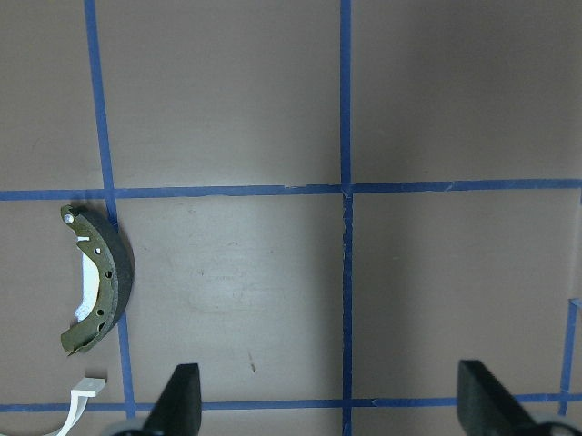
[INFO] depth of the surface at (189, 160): 42.2 cm
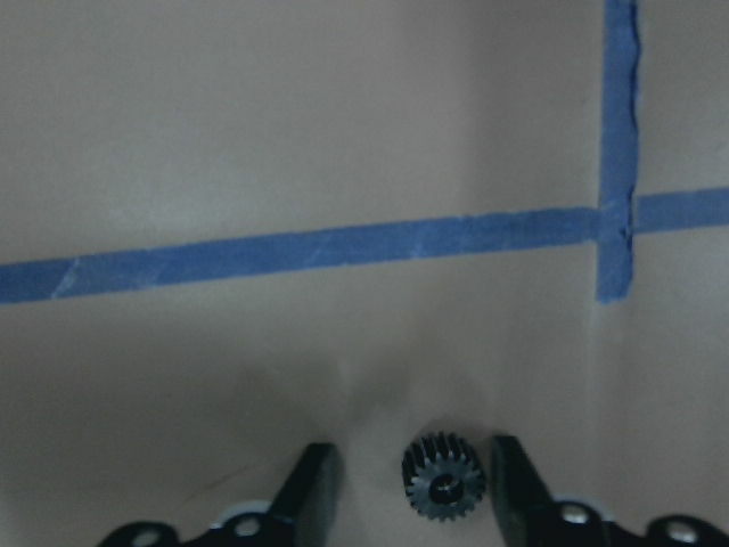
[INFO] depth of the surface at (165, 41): 11.9 cm
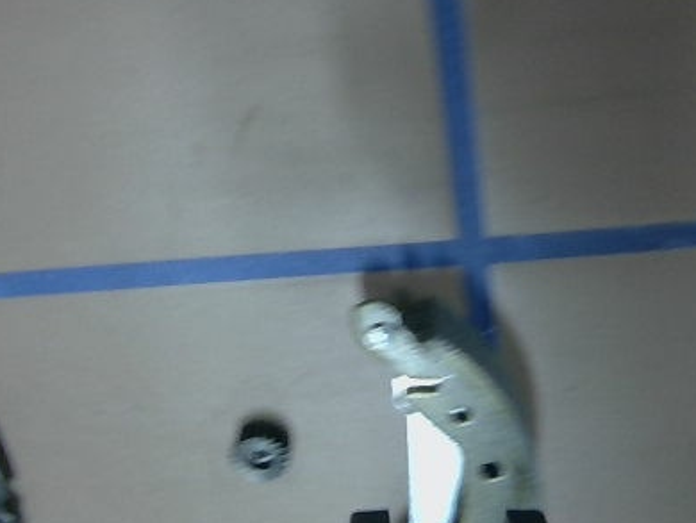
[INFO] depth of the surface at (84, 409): 32.2 cm
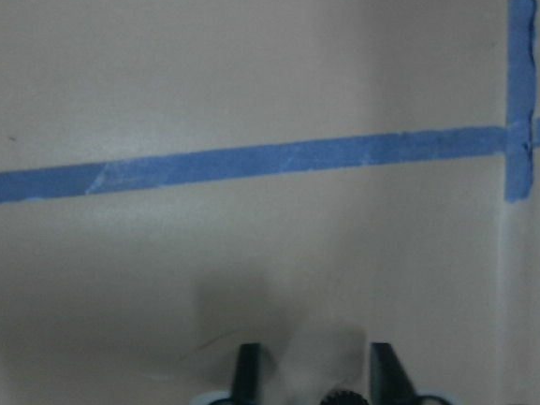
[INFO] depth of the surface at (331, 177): 14.4 cm
